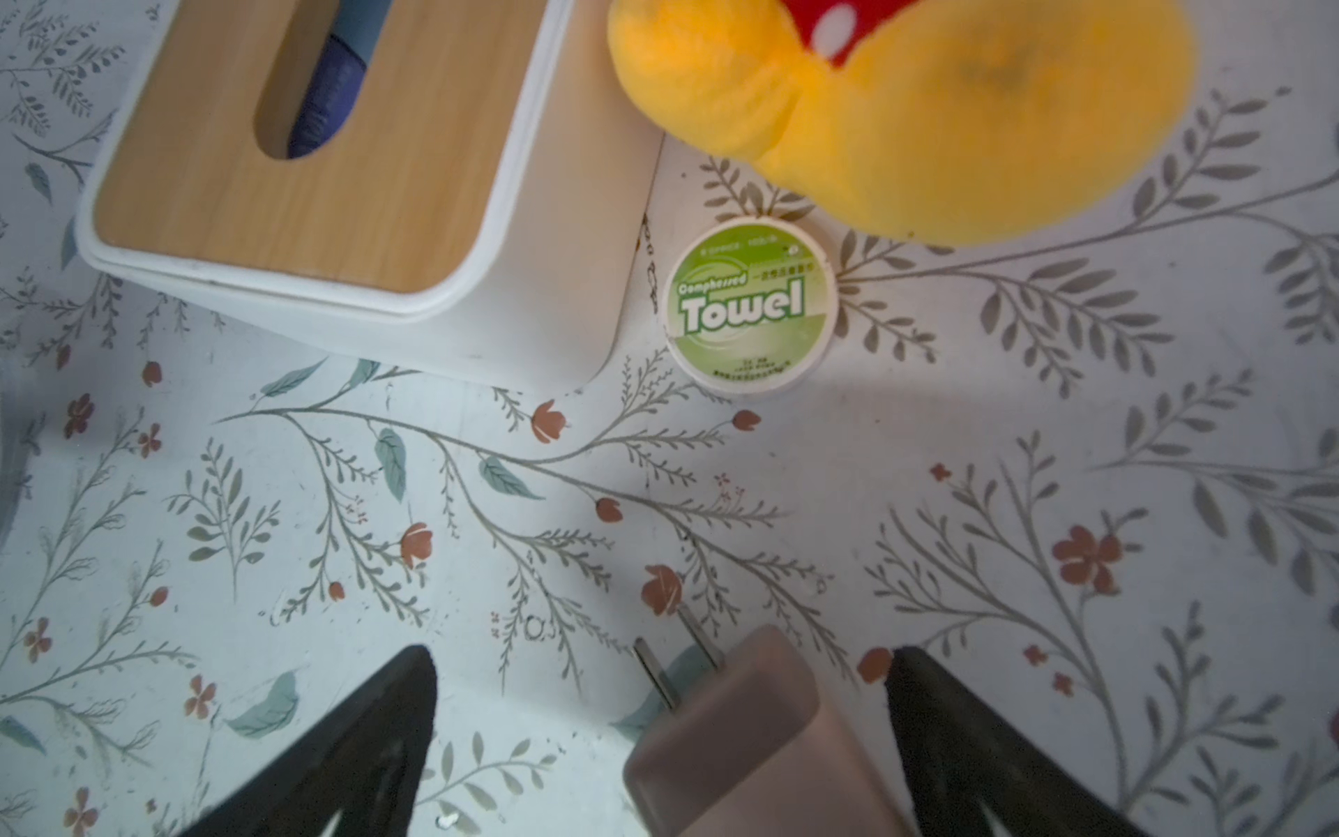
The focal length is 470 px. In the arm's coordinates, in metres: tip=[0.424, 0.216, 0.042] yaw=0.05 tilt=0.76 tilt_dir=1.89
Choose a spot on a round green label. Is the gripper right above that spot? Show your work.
Round green label: at (750, 294)
Where the gripper would land: (690, 651)
Gap right in the image: about 0.020 m
Gap up in the image: about 0.084 m
Image right, in the arm's axes = (cos(yaw), sin(yaw)) = (cos(0.05), sin(0.05)) = (0.999, 0.050)
Image up, in the arm's axes = (-sin(yaw), cos(yaw)) = (-0.050, 0.999)
Move = gap right * image right + gap up * image up = 0.020 * (0.999, 0.050) + 0.084 * (-0.050, 0.999) = (0.016, 0.085) m
Target = tip + move = (0.424, 0.216) + (0.016, 0.085) = (0.440, 0.301) m
Distance to move = sqrt(0.016^2 + 0.085^2) = 0.086 m
Lined up (within 0.02 m)? 0.086 >= 0.02, so no
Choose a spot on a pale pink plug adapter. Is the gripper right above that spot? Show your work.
Pale pink plug adapter: at (750, 762)
Where the gripper would land: (690, 651)
Gap right in the image: about 0.016 m
Gap up in the image: about -0.012 m
Image right, in the arm's axes = (cos(yaw), sin(yaw)) = (cos(0.05), sin(0.05)) = (0.999, 0.050)
Image up, in the arm's axes = (-sin(yaw), cos(yaw)) = (-0.050, 0.999)
Move = gap right * image right + gap up * image up = 0.016 * (0.999, 0.050) + (-0.012) * (-0.050, 0.999) = (0.017, -0.011) m
Target = tip + move = (0.424, 0.216) + (0.017, -0.011) = (0.441, 0.205) m
Distance to move = sqrt(0.017^2 + (-0.011)^2) = 0.02025 m
Lined up (within 0.02 m)? 0.02025 >= 0.02, so no
